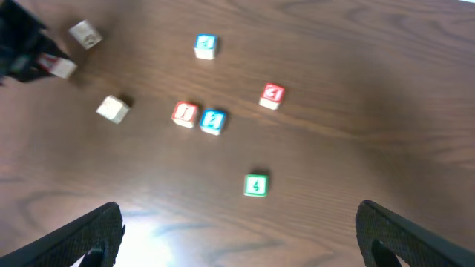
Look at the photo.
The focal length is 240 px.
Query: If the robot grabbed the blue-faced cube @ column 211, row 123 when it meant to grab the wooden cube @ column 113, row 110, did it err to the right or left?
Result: Right
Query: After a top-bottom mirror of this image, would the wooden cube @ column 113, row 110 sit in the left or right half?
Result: Left
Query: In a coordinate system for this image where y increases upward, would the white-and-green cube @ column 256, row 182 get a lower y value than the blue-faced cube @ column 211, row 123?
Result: Yes
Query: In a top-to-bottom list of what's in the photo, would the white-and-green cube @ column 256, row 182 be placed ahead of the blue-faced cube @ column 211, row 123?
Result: No
